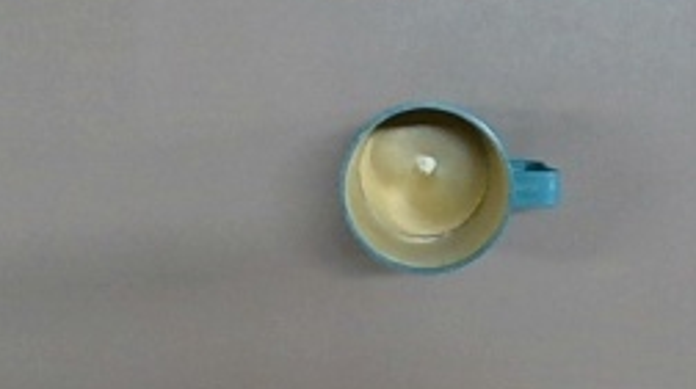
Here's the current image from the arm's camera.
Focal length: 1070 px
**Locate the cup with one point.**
(432,188)

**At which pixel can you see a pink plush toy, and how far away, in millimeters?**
Not visible

